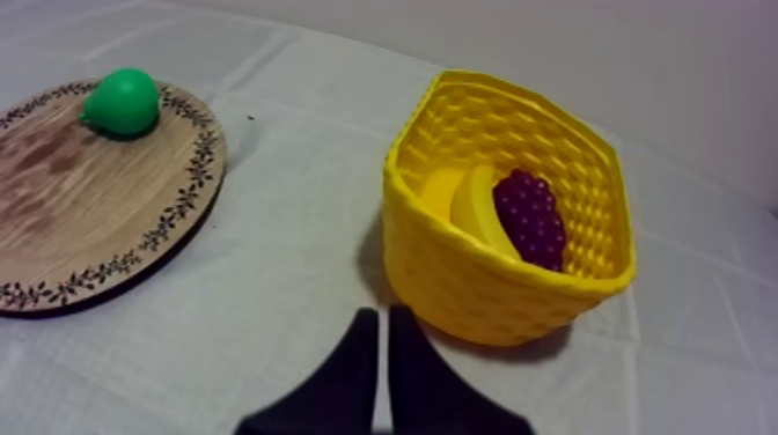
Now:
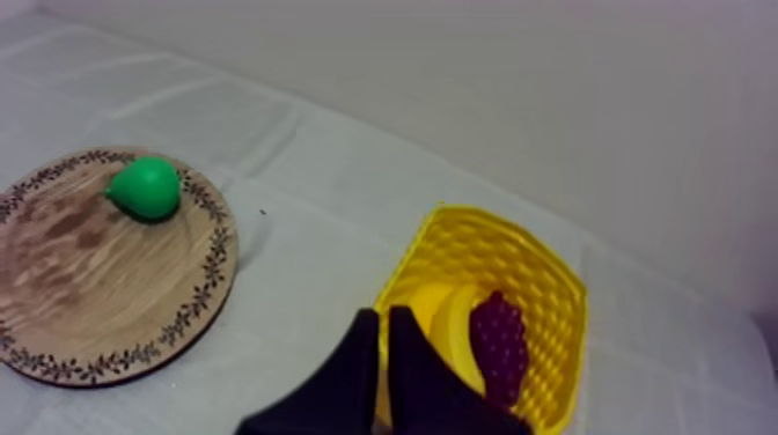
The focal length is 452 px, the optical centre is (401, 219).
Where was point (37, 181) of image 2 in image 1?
[7, 121]
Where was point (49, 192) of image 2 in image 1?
[19, 129]
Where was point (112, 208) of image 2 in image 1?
[87, 133]
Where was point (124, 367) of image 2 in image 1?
[99, 281]
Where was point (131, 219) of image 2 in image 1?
[108, 139]
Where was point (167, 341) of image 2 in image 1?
[149, 247]
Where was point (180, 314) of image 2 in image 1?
[163, 218]
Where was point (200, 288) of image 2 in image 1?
[186, 190]
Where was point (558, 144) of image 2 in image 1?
[553, 35]
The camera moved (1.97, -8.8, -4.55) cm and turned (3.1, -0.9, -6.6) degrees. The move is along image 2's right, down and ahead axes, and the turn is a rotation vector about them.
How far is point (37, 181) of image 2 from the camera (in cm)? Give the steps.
Same point in image 1: (7, 121)
Lens distortion: too large to triangulate
Estimated depth ≈ 39.0 cm
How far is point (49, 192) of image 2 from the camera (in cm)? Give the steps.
Same point in image 1: (19, 129)
Lens distortion: too large to triangulate
Estimated depth ≈ 38.9 cm
